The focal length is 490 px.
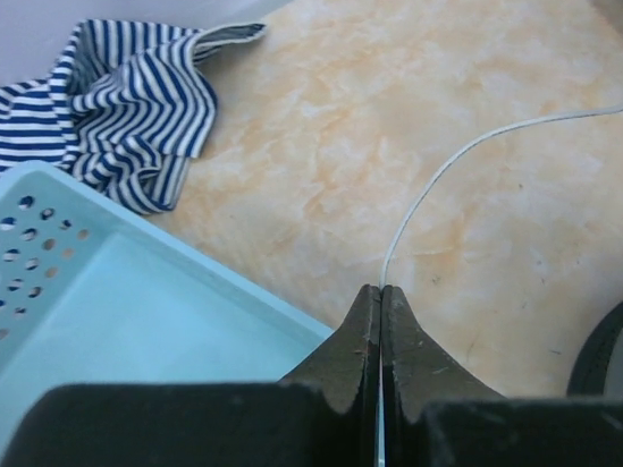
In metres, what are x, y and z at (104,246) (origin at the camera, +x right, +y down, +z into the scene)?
(-0.138, 0.009, 0.355)

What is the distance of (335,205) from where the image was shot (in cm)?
33.8

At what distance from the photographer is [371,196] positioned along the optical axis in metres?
0.34

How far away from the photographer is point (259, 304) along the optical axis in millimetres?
255

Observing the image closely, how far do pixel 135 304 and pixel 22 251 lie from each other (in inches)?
2.76

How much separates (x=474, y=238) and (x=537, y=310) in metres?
0.06

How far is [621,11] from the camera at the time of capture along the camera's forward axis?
0.35 m

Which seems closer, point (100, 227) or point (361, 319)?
point (361, 319)

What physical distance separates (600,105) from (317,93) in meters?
0.21

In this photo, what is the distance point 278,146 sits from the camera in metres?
0.36

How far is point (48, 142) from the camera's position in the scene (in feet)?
1.26

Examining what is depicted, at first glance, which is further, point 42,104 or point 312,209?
point 42,104

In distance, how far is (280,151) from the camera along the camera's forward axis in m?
0.36

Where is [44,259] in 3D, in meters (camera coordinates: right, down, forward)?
(-0.161, 0.016, 0.326)

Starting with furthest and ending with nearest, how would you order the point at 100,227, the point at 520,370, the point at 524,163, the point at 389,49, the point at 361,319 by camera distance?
the point at 389,49 > the point at 100,227 > the point at 524,163 > the point at 520,370 > the point at 361,319

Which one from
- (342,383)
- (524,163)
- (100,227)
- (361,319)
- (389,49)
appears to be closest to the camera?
(342,383)

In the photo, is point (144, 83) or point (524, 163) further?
point (144, 83)

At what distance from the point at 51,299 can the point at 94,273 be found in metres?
0.03

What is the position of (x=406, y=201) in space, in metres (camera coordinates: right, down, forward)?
(0.065, -0.022, 0.329)

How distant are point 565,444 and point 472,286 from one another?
0.28 meters

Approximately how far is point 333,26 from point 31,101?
22.8 cm

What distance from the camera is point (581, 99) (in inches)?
12.97

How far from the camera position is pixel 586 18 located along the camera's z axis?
0.35 metres
